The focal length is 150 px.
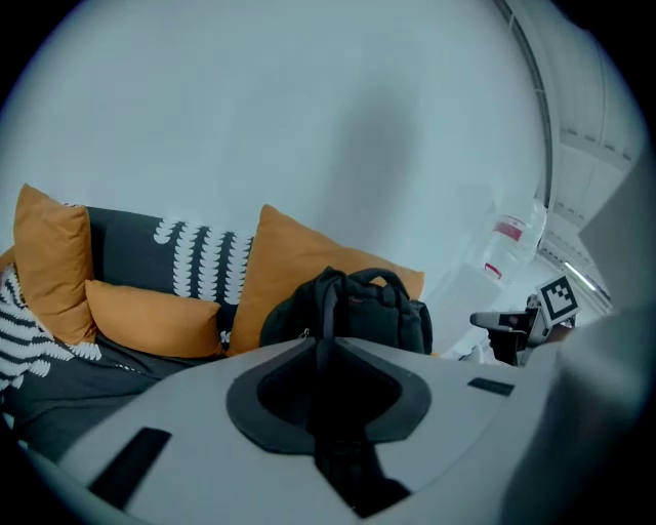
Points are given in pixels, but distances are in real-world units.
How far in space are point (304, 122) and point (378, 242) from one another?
0.41 metres

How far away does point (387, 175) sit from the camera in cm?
38.7

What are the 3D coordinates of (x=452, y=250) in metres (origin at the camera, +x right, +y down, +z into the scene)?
(0.634, -0.063, 0.646)

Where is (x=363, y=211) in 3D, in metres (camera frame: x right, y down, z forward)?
(0.109, -0.150, 0.431)

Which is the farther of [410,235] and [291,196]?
[410,235]

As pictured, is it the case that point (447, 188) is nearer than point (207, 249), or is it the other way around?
point (207, 249)

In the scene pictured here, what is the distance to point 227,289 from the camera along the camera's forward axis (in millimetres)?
321

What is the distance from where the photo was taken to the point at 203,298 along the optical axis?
0.30 meters

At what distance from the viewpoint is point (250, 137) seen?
9.94 inches

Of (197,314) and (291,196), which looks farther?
(291,196)

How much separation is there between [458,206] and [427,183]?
0.25 metres

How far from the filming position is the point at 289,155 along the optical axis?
11.77 inches

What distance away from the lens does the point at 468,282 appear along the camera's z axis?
62.9 cm

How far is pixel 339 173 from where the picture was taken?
1.158 feet

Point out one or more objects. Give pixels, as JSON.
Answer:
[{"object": "dark sofa", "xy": [124, 259]}]

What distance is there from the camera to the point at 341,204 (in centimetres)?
40.0

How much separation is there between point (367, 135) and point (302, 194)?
0.22 metres

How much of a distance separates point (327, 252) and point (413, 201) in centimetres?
37.2
